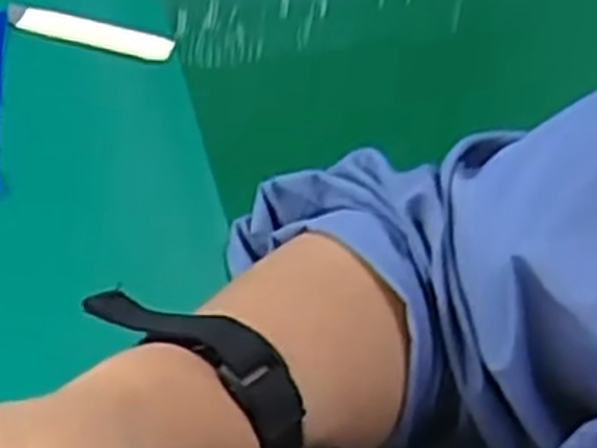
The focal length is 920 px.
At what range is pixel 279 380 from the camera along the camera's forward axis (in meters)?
0.29

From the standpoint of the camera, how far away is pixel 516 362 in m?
0.32

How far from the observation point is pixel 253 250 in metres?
0.41

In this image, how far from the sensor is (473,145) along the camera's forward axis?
0.38 m

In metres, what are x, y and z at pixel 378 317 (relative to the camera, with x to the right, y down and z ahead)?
(0.025, 0.032, 0.332)

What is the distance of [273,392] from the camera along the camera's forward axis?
11.17 inches

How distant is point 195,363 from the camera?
0.27 m

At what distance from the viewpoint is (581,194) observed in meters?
0.32

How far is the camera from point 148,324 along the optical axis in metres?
0.28

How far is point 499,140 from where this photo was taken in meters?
0.38
